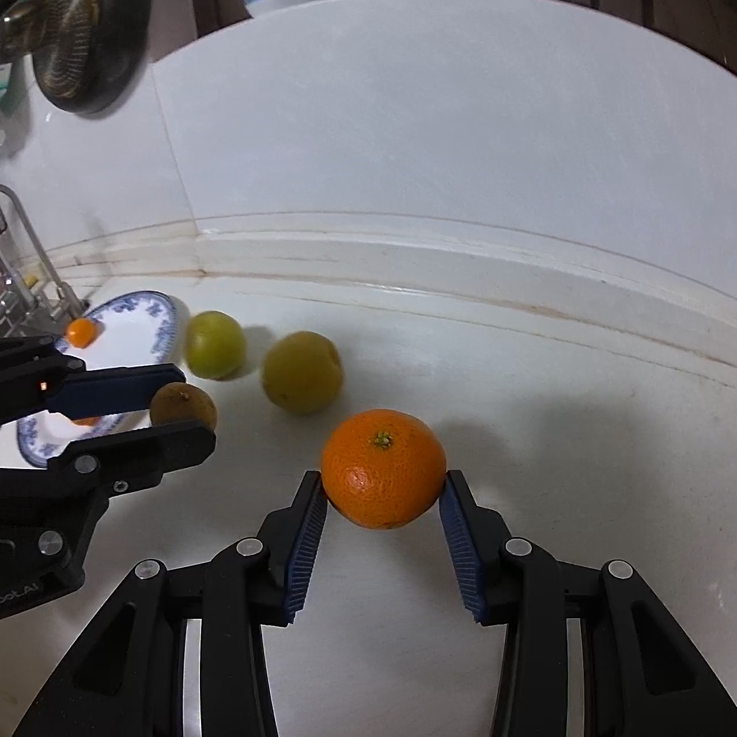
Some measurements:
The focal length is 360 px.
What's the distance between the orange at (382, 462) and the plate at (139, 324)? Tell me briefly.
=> It's about 313 mm.
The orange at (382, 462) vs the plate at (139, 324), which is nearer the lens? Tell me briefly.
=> Pretty sure it's the orange.
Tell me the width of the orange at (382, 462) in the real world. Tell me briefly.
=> Maybe 39 mm.
